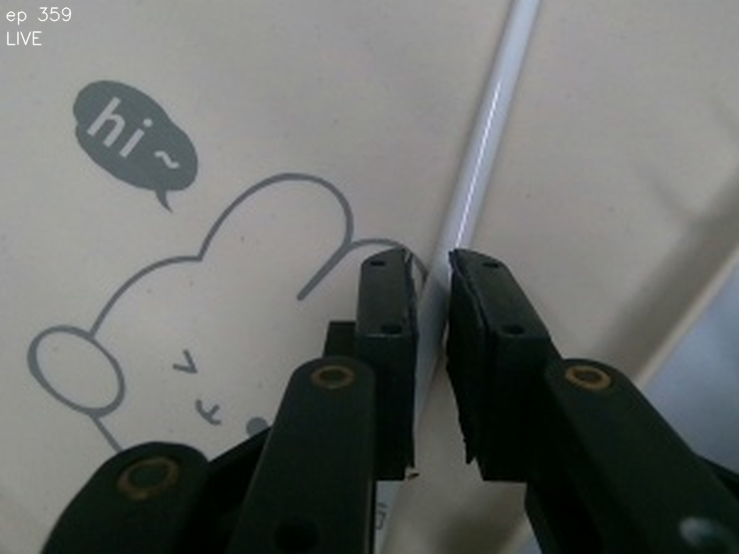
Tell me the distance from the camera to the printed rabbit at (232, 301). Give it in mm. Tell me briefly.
114 millimeters, roughly.
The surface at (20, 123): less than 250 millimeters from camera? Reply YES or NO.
YES
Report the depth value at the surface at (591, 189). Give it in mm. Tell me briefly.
Somewhere near 120 millimeters.
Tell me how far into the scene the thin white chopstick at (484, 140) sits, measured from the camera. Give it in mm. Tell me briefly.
The thin white chopstick at (484, 140) sits about 119 millimeters away.
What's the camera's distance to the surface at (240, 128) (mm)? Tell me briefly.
Approximately 118 millimeters.
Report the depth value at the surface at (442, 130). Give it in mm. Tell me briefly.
Roughly 120 millimeters from the viewpoint.
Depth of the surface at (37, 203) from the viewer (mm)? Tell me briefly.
The camera is 115 millimeters from the surface at (37, 203).
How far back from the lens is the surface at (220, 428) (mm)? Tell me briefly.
Looks like 111 millimeters.
